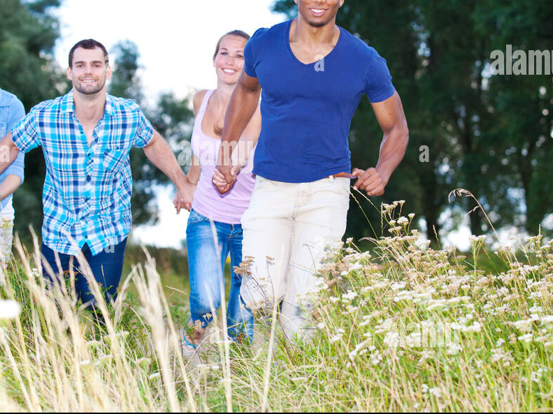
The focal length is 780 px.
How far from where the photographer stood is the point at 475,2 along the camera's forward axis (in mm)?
22495

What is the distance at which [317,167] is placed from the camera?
4567 mm

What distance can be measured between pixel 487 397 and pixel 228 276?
10007mm

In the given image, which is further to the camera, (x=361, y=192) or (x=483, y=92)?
(x=483, y=92)

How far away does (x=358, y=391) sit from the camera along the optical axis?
401 cm

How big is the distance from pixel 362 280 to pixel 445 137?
861 inches

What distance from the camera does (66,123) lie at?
5205 millimetres

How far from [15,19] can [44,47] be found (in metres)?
1.89

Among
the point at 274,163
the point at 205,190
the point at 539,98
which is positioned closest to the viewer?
the point at 274,163

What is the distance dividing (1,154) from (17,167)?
11.3 inches

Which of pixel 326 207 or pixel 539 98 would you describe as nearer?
pixel 326 207

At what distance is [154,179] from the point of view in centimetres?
2762

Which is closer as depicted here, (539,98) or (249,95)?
(249,95)

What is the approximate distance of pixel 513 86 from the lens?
72.3ft

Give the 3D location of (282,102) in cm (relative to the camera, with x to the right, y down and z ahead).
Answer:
(3, -61, 458)

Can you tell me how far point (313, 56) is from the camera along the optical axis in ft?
15.1

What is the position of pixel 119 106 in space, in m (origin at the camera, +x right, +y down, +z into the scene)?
(-1.10, -0.71, 5.41)

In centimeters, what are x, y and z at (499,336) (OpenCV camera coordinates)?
(131, 76, 474)

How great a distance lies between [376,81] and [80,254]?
202 cm

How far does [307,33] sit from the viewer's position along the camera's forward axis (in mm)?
4629

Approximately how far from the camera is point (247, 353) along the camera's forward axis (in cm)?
500

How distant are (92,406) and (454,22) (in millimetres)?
21737

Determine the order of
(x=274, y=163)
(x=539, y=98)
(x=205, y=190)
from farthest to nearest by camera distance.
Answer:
(x=539, y=98)
(x=205, y=190)
(x=274, y=163)
